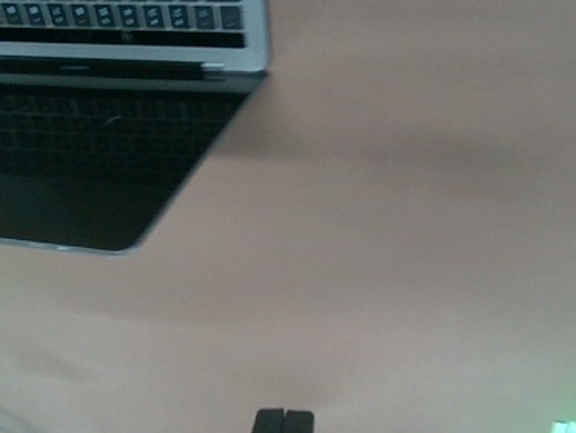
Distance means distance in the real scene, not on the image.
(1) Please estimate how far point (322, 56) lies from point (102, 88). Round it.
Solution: About 16 cm.
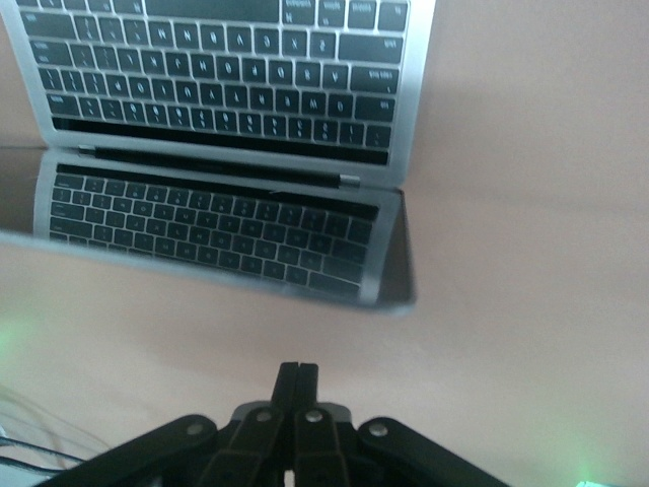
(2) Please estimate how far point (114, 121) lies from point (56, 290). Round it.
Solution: About 23 cm.
